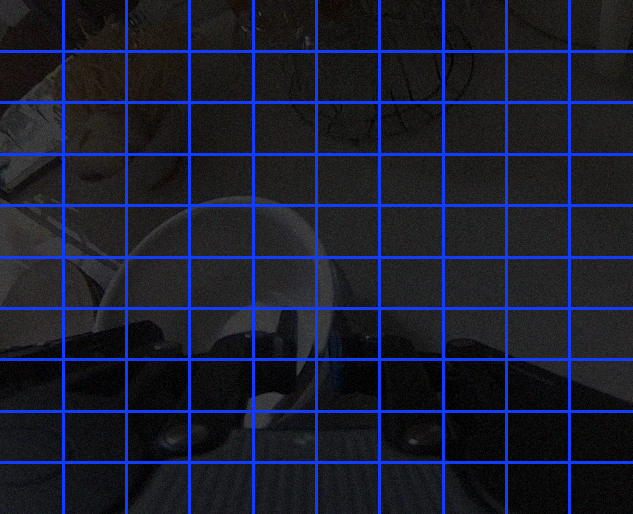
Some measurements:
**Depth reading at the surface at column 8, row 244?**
Around 446 millimeters.

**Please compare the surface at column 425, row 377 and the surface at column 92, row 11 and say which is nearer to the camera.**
The surface at column 425, row 377.

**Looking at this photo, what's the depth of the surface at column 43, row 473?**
Around 42 millimeters.

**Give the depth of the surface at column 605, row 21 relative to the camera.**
Around 192 millimeters.

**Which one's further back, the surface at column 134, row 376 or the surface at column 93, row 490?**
The surface at column 134, row 376.

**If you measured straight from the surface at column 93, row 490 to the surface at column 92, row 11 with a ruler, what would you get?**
Around 500 millimeters.

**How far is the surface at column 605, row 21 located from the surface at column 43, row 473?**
Around 339 millimeters.

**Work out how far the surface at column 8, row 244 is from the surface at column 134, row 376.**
Around 531 millimeters.

